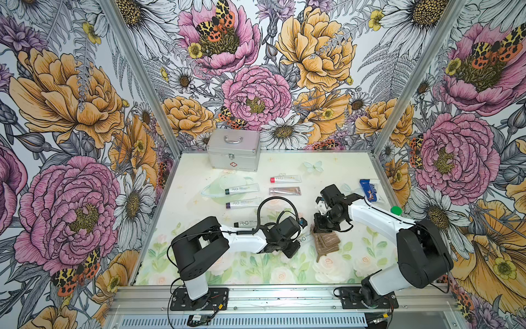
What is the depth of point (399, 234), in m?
0.464
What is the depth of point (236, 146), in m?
1.054
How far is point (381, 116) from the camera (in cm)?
109.6
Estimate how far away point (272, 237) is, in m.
0.664
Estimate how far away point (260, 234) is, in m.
0.646
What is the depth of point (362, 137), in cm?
121.0
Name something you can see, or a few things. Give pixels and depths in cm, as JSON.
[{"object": "aluminium front rail", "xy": [250, 306], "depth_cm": 74.4}, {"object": "dark green cap toothpaste tube", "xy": [248, 188], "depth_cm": 105.7}, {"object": "metallic pink toothpaste tube", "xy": [293, 190], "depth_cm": 105.6}, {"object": "blue bandage packet", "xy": [369, 189], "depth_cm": 102.7}, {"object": "pink cap toothpaste tube", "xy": [289, 179], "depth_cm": 109.2}]
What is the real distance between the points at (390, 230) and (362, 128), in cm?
78.3
